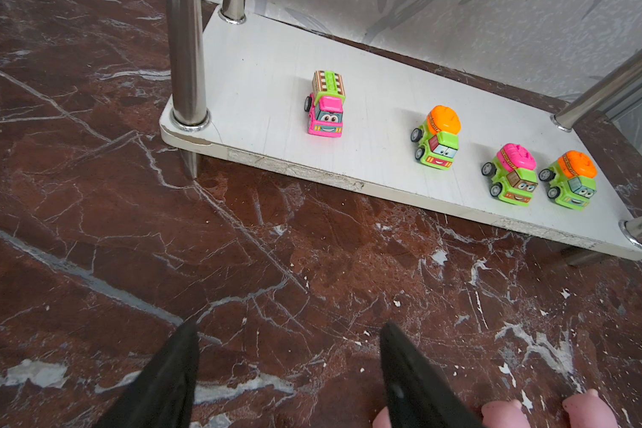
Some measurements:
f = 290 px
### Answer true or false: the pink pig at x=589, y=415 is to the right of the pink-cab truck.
true

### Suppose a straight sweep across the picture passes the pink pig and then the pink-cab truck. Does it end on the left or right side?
left

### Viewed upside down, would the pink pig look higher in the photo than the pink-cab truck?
yes

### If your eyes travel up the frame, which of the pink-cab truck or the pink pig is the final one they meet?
the pink-cab truck

